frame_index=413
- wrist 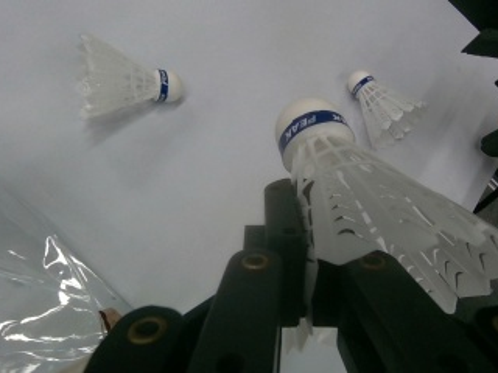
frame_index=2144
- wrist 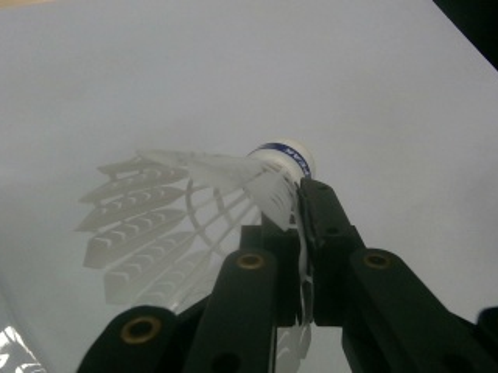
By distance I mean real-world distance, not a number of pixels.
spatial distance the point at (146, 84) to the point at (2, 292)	158 mm
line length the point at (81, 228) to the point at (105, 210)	16 mm
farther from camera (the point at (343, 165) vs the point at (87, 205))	the point at (343, 165)
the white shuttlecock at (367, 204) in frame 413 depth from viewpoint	93 mm
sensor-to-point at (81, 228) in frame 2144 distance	196 mm
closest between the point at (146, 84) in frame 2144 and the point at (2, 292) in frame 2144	the point at (2, 292) in frame 2144
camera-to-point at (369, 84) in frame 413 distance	332 mm
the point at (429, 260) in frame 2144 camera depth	261 mm
